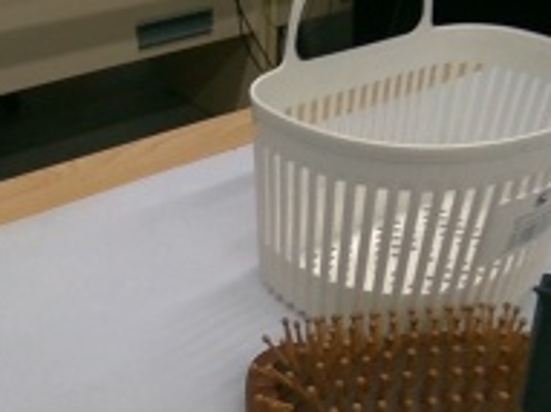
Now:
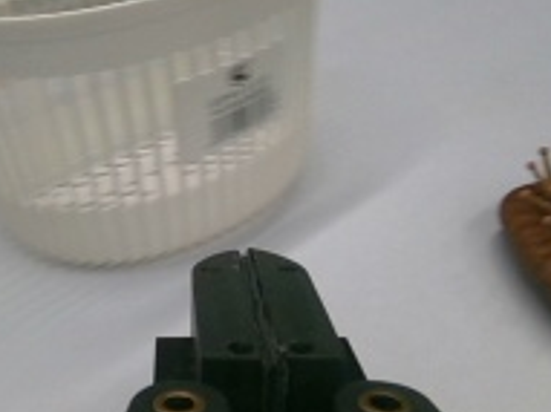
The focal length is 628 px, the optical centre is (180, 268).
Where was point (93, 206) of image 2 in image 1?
[392, 290]
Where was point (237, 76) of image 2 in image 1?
[541, 199]
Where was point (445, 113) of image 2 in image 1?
out of view
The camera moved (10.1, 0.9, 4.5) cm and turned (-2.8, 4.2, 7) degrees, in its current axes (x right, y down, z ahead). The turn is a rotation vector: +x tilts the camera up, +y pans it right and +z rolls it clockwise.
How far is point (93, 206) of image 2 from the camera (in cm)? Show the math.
In image 1: (392, 290)
Lens distortion: small
Without the rotation = (392, 290) rotated by (2.8, -4.2, -7) degrees = (341, 237)
Shift in x = 341 - 93 = 248 px
Pixels from centre = 341 - 180 = 161 px
Depth = (focal length × move right - pixels from centre × move ahead) / shift = (628 × 10.1 - 161 × 4.5) / 248 = (6342.8 - 724.5) / 248 = 5618.3 / 248 = 22.7 cm
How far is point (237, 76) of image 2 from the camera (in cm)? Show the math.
In image 1: (541, 199)
Lens distortion: small
Without the rotation = (541, 199) rotated by (2.8, -4.2, -7) degrees = (472, 131)
Shift in x = 472 - 237 = 235 px
Pixels from centre = 472 - 180 = 292 px
Depth = (focal length × move right - pixels from centre × move ahead) / shift = (628 × 10.1 - 292 × 4.5) / 235 = (6342.8 - 1314) / 235 = 5028.8 / 235 = 21.4 cm
